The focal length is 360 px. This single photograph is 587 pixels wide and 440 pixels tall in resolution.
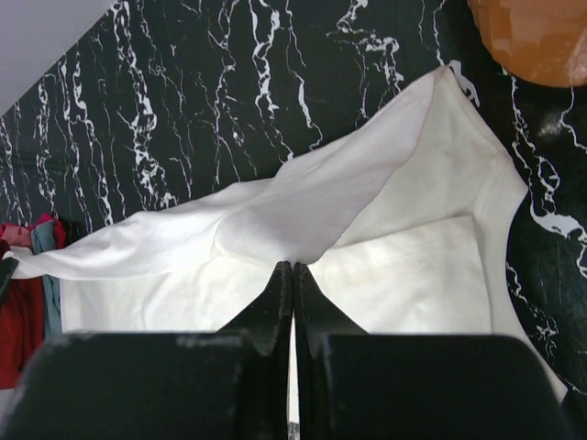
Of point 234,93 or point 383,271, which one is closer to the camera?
point 383,271

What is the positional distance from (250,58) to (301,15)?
0.236ft

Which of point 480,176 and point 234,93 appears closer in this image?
point 480,176

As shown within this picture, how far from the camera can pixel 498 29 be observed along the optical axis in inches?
9.72

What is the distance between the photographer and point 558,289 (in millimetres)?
264

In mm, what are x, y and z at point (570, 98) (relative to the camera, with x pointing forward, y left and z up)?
(259, -199, 91)

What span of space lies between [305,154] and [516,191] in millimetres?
186

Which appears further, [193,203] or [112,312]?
[112,312]

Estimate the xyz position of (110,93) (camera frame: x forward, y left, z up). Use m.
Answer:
(0.534, 0.280, 0.195)

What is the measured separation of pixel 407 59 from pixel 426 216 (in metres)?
0.141

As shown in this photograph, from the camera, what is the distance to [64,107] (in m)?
0.599

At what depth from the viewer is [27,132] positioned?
2.178 feet

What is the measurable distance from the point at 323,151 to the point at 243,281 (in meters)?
0.170

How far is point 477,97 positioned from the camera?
289 millimetres

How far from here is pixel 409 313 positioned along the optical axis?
0.313m

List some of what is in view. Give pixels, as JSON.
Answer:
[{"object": "white cloth", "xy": [303, 220]}]

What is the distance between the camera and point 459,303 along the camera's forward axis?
0.967 feet

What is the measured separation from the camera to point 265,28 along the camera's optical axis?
39.3 centimetres
